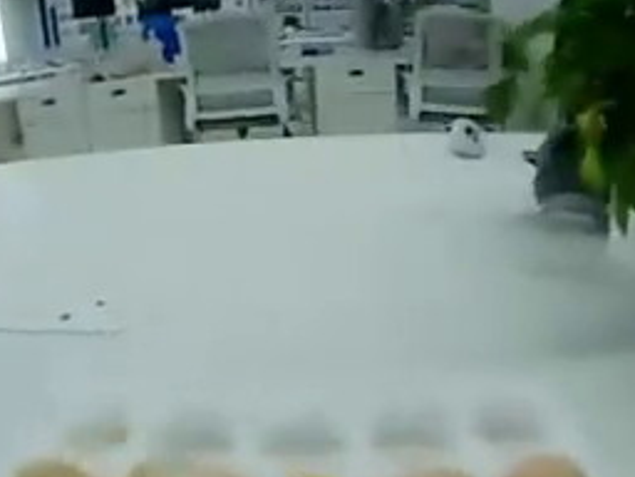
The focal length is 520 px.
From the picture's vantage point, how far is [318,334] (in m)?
0.37

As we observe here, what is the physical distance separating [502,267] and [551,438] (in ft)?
0.81

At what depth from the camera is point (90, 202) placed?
0.66 m

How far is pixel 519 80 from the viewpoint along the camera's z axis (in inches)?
19.57

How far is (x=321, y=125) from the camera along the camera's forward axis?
2.50m

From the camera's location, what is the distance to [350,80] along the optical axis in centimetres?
241.8

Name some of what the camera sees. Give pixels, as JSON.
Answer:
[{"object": "white tray", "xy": [405, 428]}]

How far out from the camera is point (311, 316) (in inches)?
15.61

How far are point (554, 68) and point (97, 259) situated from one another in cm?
48.2

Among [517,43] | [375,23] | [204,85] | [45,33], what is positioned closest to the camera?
[517,43]

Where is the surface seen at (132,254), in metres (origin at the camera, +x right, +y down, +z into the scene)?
(-0.185, 0.016, 0.502)

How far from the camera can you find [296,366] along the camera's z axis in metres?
0.34

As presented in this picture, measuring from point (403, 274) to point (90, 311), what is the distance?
27.0cm

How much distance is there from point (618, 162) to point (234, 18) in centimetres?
220.6

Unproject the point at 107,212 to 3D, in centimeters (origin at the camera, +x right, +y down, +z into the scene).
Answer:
(-26.2, -3.3, 61.7)

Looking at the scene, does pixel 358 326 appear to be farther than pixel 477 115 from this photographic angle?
No

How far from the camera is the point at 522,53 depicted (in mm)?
485
